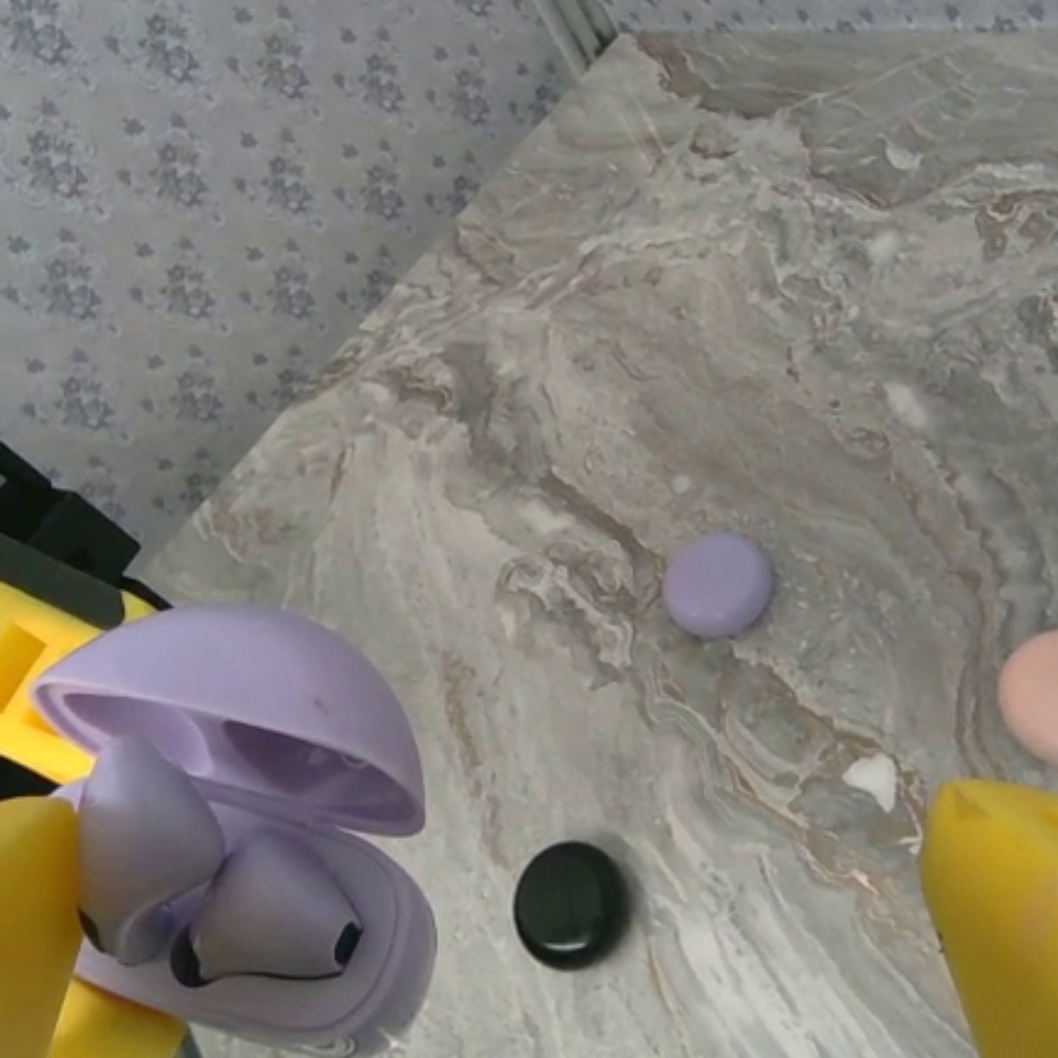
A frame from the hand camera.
Q: After flipping this image so top swaps with bottom, is the lilac blob at pixel (717, 582) on the left or right?
A: right
Q: Suppose the image is cut down the middle and the two halves trade places. Would the lilac blob at pixel (717, 582) then sit in the right-hand half?
A: no
Q: For a loop over y counting down from height-1 in top-left-origin pixel coordinates, which is reached first, the lilac blob at pixel (717, 582) or the black blob at pixel (572, 900)?
A: the black blob
